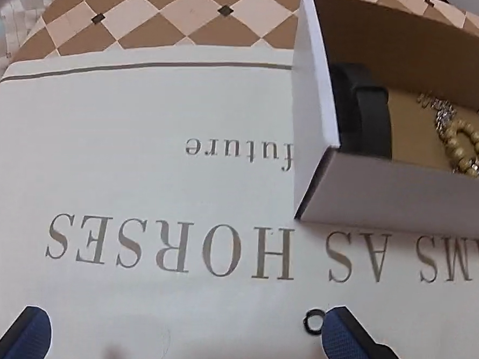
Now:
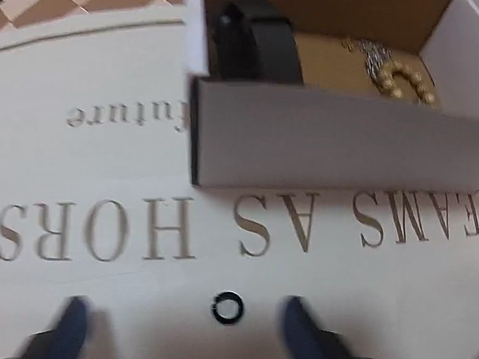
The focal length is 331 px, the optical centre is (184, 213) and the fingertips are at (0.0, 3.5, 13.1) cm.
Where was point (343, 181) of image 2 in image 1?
[411, 227]
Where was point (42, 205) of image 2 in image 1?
[163, 222]
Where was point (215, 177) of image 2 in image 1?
[314, 215]
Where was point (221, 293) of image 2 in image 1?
[312, 310]
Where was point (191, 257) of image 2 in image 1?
[290, 279]
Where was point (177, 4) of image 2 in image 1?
[280, 49]
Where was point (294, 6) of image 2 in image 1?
[382, 66]
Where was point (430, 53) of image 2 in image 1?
out of view
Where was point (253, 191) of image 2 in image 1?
[341, 229]
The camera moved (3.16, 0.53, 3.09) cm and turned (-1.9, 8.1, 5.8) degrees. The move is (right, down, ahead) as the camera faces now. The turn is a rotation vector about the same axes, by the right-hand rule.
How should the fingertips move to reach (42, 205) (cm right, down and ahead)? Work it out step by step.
Same point in image 1: (163, 222)
Lens distortion: too large to triangulate
Depth ≈ 15.1 cm
Right of the camera ≈ -6.9 cm
Down from the camera ≈ -0.4 cm
Offset = (right, down, depth) − fingertips = (-6.9, -0.4, 15.1) − (0.0, 3.5, 13.1) = (-6.9, -3.9, 2.0) cm
Would closing now pinch that exact spot? no
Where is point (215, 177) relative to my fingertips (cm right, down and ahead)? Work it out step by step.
Same point in image 1: (314, 215)
Lens distortion: too large to triangulate
Depth ≈ 14.1 cm
Right of the camera = (x − centre x) × depth / focal length = (215 − 184) × 14.1 / 331 = 1.3 cm
Down from the camera = (y − centre y) × depth / focal length = (177 − 213) × 14.1 / 331 = -1.5 cm
Offset = (right, down, depth) − fingertips = (1.3, -1.5, 14.1) − (0.0, 3.5, 13.1) = (1.3, -5.0, 1.0) cm
Would closing now pinch that exact spot? no
